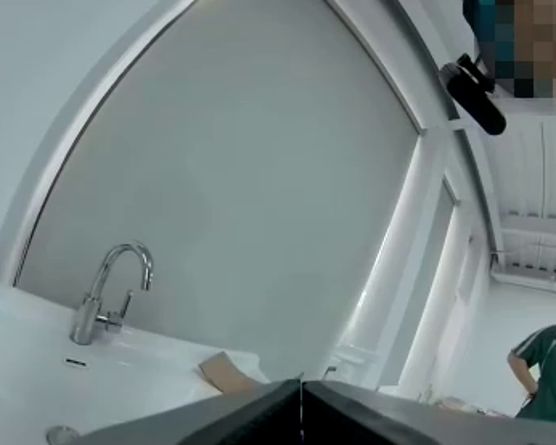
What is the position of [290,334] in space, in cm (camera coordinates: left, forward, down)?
(-5.2, 108.1, 54.0)

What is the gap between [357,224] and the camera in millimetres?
1326

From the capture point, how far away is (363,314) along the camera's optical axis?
1.349m

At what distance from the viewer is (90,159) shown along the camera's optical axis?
2.086 feet

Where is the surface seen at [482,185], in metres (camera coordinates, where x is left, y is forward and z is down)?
(-2.047, 1.997, -0.456)

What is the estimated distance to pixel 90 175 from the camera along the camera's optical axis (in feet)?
2.091

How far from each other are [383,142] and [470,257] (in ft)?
7.586

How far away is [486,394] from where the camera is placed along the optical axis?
2.165 metres

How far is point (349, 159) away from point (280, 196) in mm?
496

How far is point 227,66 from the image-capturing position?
2.847ft

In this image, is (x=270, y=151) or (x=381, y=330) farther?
(x=381, y=330)

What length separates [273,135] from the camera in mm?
996

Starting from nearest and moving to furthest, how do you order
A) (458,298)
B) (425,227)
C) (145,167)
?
1. (145,167)
2. (425,227)
3. (458,298)

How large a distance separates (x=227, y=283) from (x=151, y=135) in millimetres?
576

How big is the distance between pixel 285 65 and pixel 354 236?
92.8 cm

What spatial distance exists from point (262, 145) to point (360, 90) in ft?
2.541

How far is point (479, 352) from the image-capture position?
253.7 cm

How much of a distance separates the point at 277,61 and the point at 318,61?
26.3 centimetres

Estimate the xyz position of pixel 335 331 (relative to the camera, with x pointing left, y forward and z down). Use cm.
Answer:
(-32.7, 127.5, 62.8)

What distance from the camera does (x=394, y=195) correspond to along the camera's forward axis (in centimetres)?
154.1

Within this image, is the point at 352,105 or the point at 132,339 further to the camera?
the point at 352,105

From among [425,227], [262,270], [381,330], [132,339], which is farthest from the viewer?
[425,227]

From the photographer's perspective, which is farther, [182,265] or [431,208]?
[431,208]
